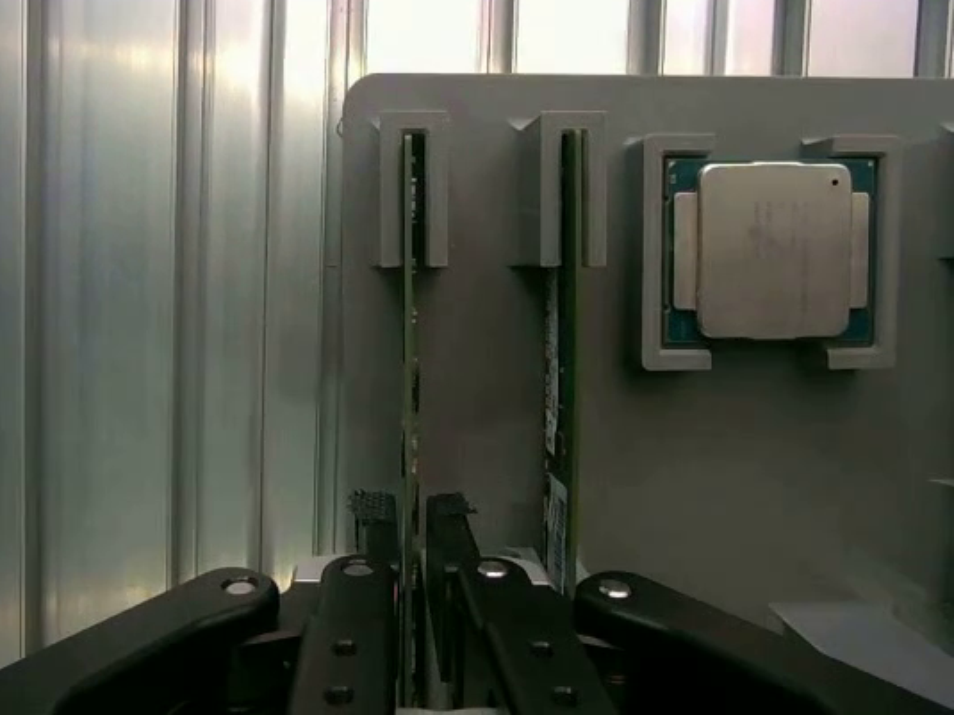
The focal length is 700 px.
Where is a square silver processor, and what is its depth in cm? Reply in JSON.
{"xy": [773, 220], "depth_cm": 16.9}
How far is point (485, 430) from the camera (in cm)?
18.3
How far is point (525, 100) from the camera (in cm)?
18.1
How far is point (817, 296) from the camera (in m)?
0.17
